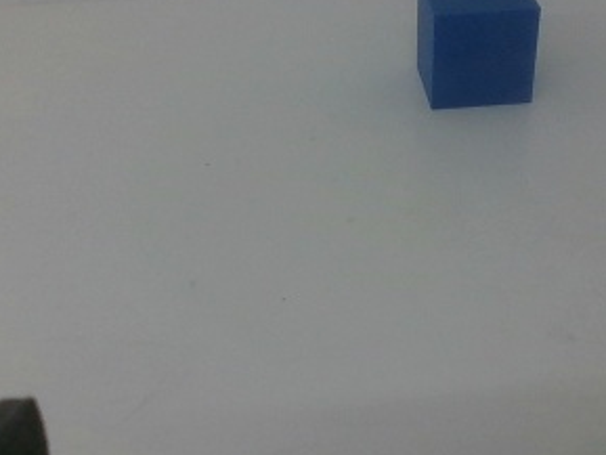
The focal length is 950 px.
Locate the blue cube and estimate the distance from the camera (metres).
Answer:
[479, 40], 0.442 metres

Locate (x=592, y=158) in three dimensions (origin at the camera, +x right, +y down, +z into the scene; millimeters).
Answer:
(131, -31, 428)

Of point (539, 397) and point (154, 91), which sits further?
point (154, 91)

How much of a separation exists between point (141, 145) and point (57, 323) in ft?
0.42

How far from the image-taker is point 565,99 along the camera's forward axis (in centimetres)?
47.4

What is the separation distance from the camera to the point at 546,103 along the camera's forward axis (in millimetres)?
471

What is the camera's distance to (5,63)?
0.55m

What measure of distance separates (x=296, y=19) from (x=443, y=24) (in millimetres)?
157

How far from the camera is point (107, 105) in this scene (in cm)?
49.6

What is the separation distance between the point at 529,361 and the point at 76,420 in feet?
0.51

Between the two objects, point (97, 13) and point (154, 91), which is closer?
point (154, 91)

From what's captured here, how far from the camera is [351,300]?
359 mm

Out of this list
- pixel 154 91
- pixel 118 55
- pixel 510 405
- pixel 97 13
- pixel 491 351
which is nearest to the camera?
pixel 510 405

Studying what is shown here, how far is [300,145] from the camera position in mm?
454

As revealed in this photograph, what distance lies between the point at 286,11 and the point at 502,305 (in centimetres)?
29.4

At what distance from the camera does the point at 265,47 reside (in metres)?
0.54

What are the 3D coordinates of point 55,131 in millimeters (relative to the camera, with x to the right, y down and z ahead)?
(-124, -49, 478)

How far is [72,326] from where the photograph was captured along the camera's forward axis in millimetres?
357
